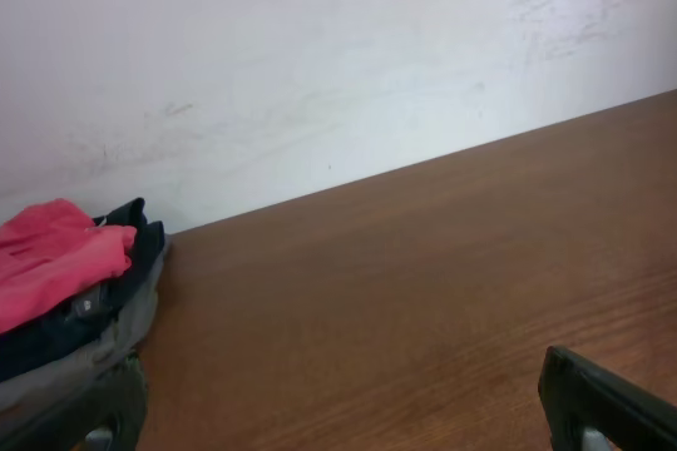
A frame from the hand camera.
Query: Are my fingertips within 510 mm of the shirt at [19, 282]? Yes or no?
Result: Yes.
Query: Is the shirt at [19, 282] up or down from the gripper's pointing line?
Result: Down.
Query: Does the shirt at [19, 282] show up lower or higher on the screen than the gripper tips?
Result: Higher.
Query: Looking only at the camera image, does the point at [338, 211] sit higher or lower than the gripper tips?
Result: Higher.
